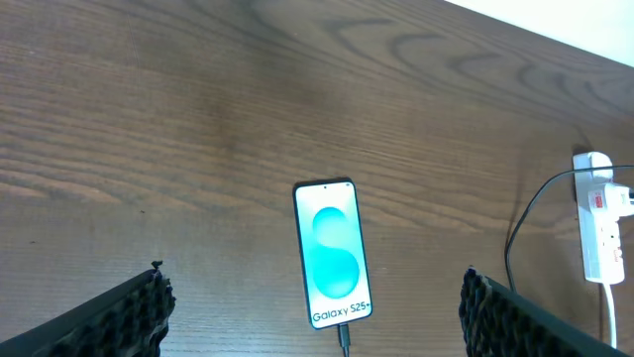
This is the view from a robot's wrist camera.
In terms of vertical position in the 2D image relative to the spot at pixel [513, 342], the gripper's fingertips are further up.
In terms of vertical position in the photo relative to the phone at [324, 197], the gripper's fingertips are further down.
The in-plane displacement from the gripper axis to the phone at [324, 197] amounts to 5 mm to the right and 110 mm down.
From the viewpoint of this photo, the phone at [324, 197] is 369 mm away.
